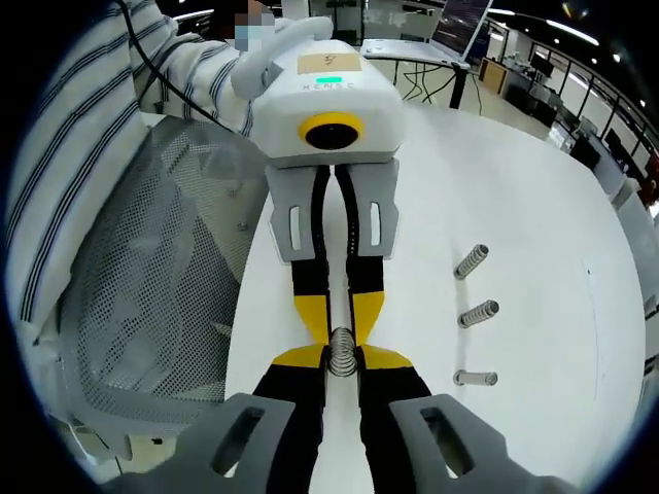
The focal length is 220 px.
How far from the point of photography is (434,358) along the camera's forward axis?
0.181 m

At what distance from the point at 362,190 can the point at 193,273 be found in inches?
8.24

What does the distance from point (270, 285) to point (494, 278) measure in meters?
0.267

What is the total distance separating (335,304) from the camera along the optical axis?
8.48 inches

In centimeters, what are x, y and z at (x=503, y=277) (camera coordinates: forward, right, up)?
(21.7, 20.8, -3.2)

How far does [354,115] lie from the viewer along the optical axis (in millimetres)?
72

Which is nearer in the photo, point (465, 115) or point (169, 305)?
point (169, 305)

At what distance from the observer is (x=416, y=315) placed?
0.205m

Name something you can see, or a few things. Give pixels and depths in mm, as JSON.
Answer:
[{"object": "spring", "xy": [342, 349], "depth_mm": 118}]

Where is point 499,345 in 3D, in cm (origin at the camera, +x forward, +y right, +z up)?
(17.8, 18.1, -10.5)

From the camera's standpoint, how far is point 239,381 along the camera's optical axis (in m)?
0.176

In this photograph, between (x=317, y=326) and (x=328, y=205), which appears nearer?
(x=317, y=326)

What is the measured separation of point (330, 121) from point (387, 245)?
0.271ft

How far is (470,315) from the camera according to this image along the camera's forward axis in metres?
0.178

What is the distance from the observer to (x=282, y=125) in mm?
76

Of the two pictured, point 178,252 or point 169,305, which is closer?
point 169,305

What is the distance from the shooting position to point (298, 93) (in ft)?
0.207

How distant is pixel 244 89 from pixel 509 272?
32.1 cm
